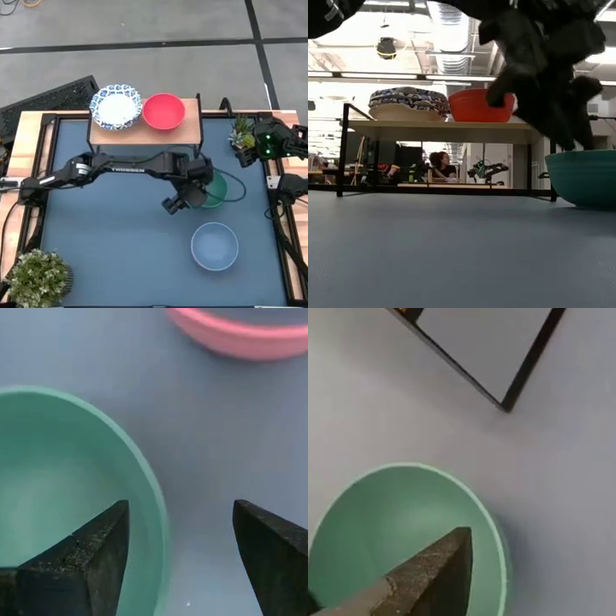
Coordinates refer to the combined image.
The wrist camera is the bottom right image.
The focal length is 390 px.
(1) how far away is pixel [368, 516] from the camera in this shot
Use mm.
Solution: Approx. 317 millimetres.
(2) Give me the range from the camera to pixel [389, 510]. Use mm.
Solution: Approx. 321 millimetres.
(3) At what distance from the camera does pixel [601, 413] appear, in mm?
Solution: Approx. 295 millimetres.
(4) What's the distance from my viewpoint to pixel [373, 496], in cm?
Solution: Approx. 31.0 centimetres.
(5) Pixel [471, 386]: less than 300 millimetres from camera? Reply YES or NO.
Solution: NO.
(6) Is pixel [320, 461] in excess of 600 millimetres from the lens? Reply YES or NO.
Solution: NO.
